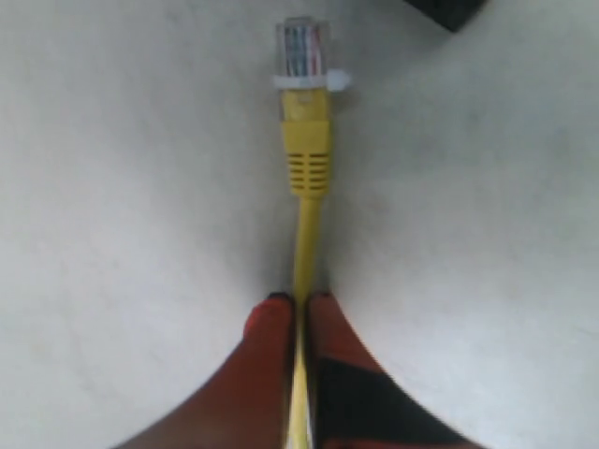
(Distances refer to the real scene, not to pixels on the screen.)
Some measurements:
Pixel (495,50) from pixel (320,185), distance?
Around 53 mm
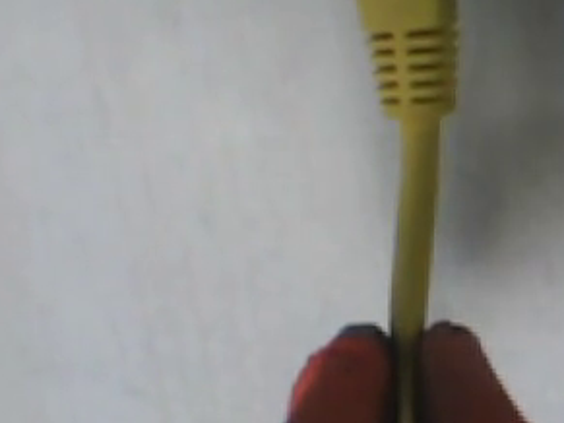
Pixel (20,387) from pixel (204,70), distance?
Around 76 mm
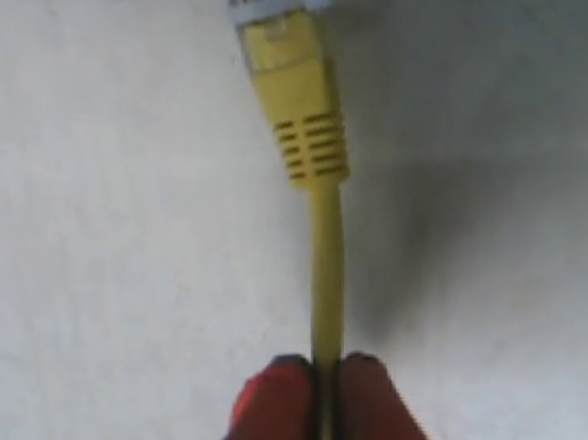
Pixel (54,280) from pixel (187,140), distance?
Around 43 mm
